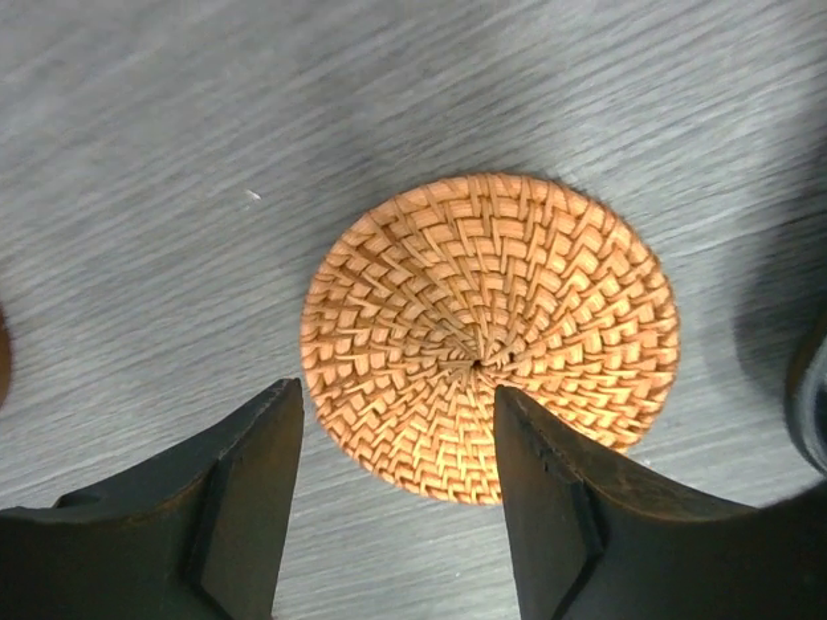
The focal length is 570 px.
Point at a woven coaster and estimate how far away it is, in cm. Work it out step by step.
Location: (489, 285)
Endpoints: (314, 403), (656, 262)
Size in the image = √((656 − 314)² + (403 − 262)²) = 370 px
True size ≈ 10.5 cm
Distance from the camera = focal length × true size / size in the image = 570 × 10.5 / 370 = 16.2 cm
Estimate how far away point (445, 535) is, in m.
0.205
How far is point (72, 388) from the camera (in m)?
0.188
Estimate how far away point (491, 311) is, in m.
0.158
